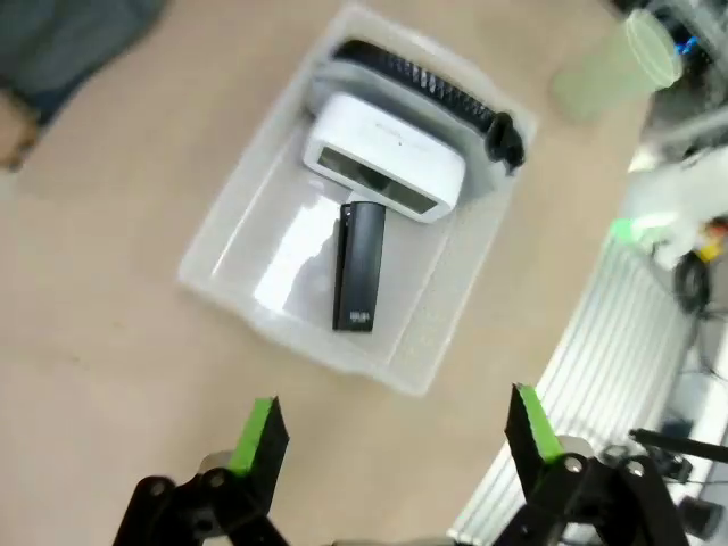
What is the true 3D distance from the slanted stapler @ (x=358, y=267) to the cup @ (x=621, y=61) in mm? Format: JSON
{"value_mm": 342}
Not the length, the width: how wide is the slanted stapler @ (x=358, y=267) in mm? Format: JSON
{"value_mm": 39}
Estimate the camera's range to the slanted stapler @ (x=358, y=267). I need it in mm. Format: JSON
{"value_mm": 353}
Looking at this photo, what's the depth of the cup @ (x=621, y=61) in mm? Format: JSON
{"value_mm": 320}
depth of the basket @ (x=284, y=256)
I need it in mm. Format: JSON
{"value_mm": 371}
How much length does the slanted stapler @ (x=358, y=267) have in mm? Format: JSON
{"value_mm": 113}
